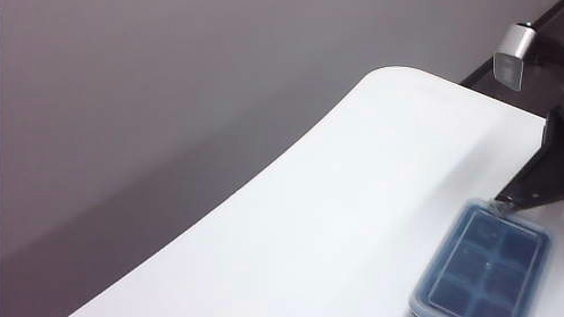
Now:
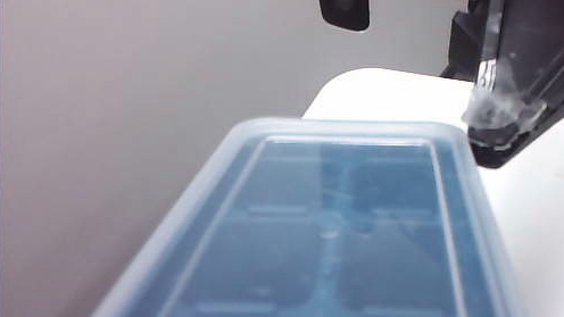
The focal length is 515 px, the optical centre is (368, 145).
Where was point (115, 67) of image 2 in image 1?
[167, 7]
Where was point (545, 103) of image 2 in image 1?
moved
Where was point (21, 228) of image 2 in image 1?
[41, 138]
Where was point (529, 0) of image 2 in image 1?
moved
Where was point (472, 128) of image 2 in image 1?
moved
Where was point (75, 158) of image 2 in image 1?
[108, 84]
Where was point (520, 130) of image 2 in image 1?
moved
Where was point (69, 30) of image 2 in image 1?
out of view
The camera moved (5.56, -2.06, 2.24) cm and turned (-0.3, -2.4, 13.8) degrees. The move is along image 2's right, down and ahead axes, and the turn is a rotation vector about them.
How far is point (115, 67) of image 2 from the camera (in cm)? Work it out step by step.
Match in image 1: (167, 7)
Lens distortion: small
Corrected for the turn = (167, 7) rotated by (0.3, 2.4, -13.8) degrees = (164, 55)
Disparity in x = 164 − 115 = 49 px
Pixels from centre = 164 − 368 = -204 px
Depth = (focal length × move right − pixels from centre × move ahead) ÷ disparity = (515 × 5.56 − (-204) × 2.24) ÷ 49 = (2863.4 − (-456.96)) ÷ 49 = 3320.36 ÷ 49 = 67.8 cm
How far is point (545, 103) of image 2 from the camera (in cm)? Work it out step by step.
Match in image 1: it moved, so can't triangulate
Estimated depth ≈ 15.6 cm
